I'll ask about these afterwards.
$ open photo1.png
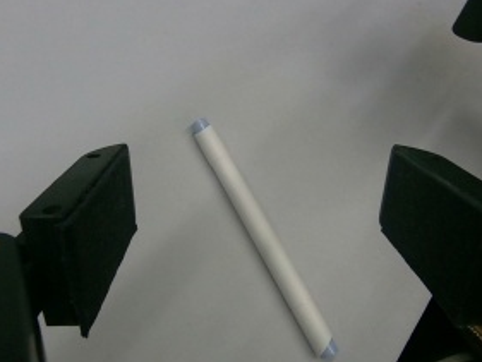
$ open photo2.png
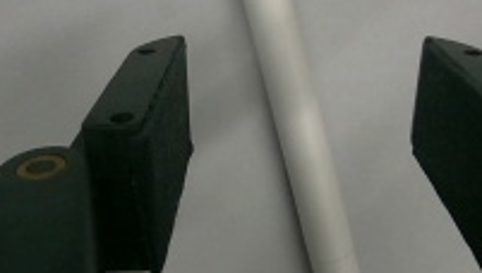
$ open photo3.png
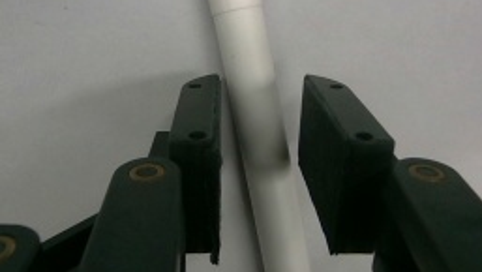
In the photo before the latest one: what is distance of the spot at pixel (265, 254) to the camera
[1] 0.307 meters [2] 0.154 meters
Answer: 2
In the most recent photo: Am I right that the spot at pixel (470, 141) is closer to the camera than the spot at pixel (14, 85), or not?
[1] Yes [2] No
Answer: 2
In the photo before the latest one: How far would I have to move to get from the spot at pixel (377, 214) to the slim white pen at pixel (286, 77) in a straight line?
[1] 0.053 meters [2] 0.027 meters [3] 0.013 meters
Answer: 1
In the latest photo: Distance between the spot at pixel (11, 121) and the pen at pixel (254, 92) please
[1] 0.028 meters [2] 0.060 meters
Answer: 2
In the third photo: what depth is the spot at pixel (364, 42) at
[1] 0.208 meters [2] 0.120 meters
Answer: 2
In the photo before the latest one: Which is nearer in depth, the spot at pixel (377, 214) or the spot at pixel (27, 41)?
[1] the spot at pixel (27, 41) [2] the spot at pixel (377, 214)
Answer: 1
